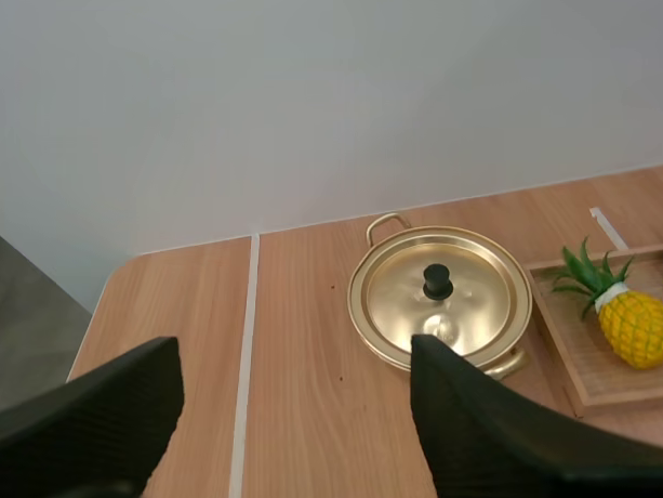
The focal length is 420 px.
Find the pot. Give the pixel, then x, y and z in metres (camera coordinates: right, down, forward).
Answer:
(441, 298), at (0.101, 0.045, 0.387)

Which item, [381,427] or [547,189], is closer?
[381,427]

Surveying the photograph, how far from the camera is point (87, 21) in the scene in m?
0.388

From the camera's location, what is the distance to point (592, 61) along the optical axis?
0.451m

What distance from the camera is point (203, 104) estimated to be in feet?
1.512

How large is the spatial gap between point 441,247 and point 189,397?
31.5 cm

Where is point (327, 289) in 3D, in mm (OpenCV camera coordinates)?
(-5, 50, 524)

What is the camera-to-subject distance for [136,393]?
9.3cm

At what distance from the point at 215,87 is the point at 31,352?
1504mm

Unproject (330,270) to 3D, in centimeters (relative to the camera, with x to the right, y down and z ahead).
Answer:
(-0.1, 2.7, 54.3)

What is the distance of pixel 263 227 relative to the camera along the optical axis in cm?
60.6

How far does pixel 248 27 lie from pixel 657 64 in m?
0.447

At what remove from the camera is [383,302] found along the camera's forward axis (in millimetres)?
407

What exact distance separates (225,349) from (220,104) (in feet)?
0.909

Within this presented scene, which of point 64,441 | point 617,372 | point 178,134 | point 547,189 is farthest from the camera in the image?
point 547,189

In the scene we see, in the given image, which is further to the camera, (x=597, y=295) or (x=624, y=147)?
(x=624, y=147)

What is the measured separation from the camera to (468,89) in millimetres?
467

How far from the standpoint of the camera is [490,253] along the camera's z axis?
0.417 metres
